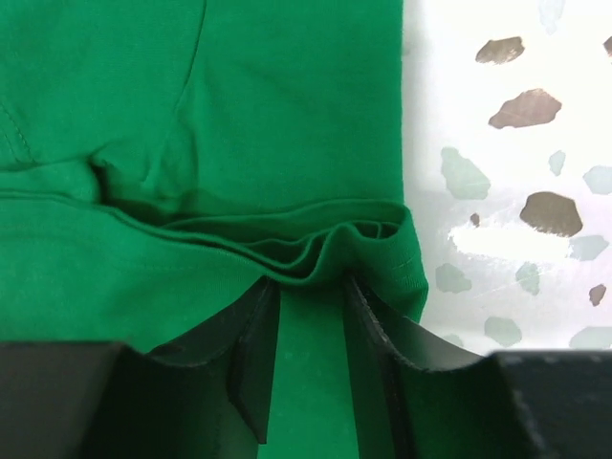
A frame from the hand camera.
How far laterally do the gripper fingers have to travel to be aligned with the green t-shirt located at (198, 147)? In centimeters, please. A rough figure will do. left 4
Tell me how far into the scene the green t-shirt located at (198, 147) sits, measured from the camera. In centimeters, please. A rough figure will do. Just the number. 14
